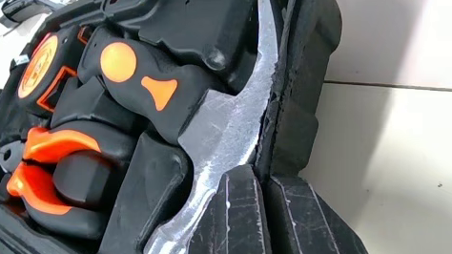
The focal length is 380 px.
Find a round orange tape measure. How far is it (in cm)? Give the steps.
Position in the image: (41, 61)
Edge pixels: (21, 98), (55, 35)
Size in pixels = sqrt((55 - 21)^2 + (98 - 35)^2) = 72 px
Real size: about 4.4 cm
Distance from the camera = focal length * real size / size in pixels = 380 * 4.4 / 72 = 23.2 cm
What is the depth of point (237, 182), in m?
0.091
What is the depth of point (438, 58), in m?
0.123
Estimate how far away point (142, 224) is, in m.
0.135
